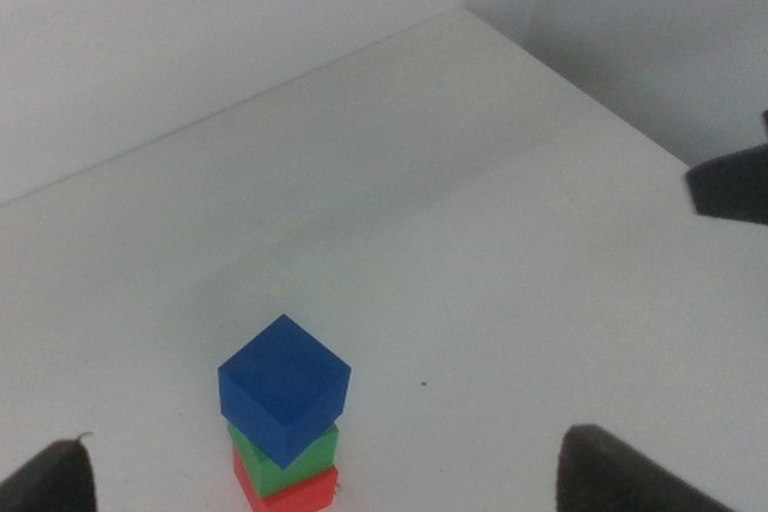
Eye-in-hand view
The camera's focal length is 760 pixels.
1. Is the 4 cm opening of the gripper wide enough for the blue cube at [285, 377]? Answer yes or no.
No.
2. quick one: in the image, would the green cube at [270, 477] go down or up to get to the blue cube at [285, 377]?
Up.
